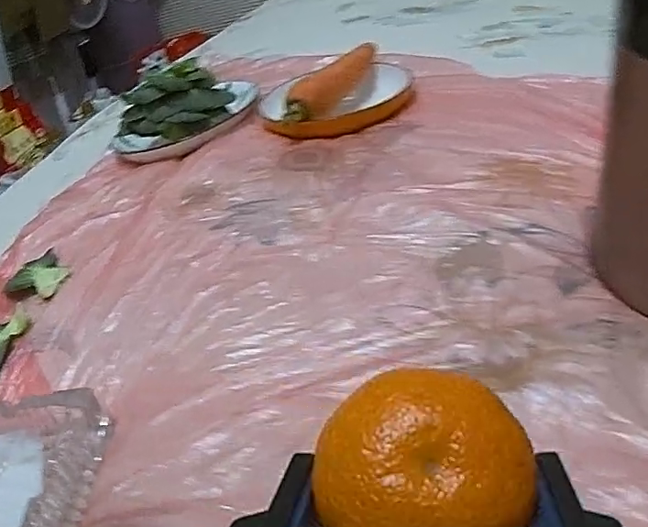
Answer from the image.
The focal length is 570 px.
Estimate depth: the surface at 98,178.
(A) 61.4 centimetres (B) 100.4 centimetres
A

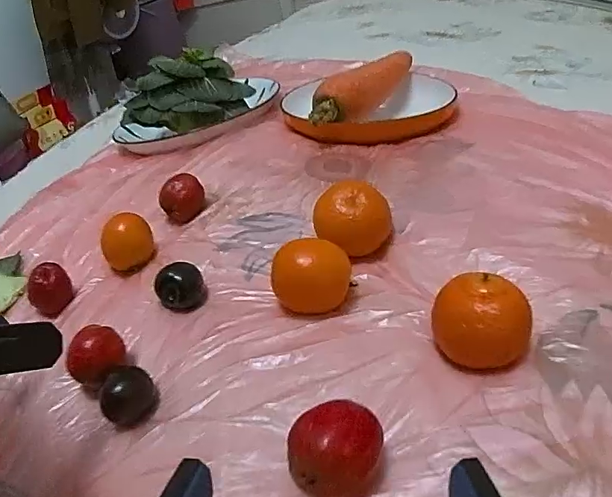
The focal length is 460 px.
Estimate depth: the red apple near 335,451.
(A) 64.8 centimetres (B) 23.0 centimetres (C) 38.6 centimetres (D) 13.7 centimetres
D

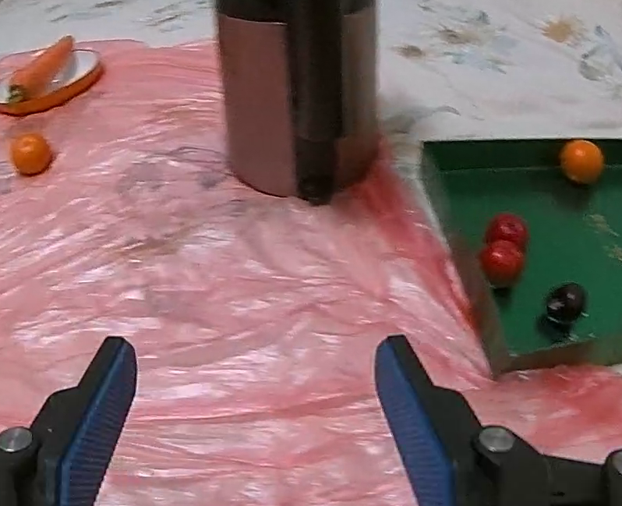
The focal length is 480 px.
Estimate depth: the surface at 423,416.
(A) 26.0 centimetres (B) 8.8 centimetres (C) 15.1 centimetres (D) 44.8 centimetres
B

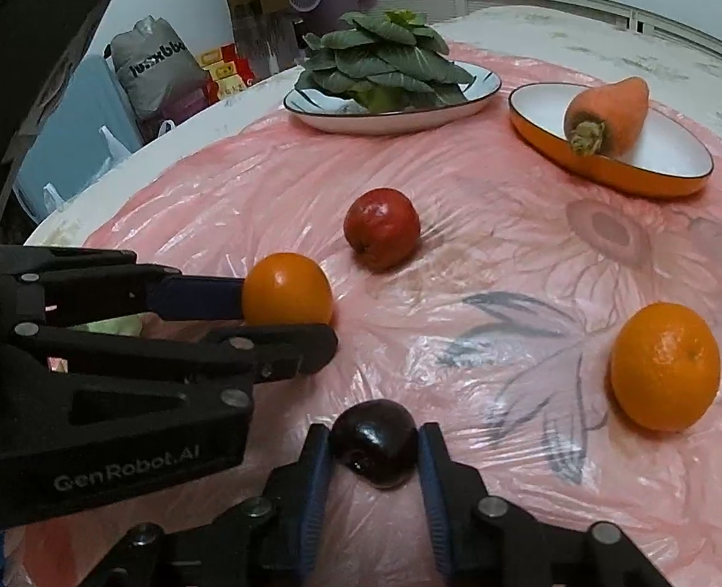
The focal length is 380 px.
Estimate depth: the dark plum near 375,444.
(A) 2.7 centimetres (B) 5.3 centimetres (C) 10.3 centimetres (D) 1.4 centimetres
C

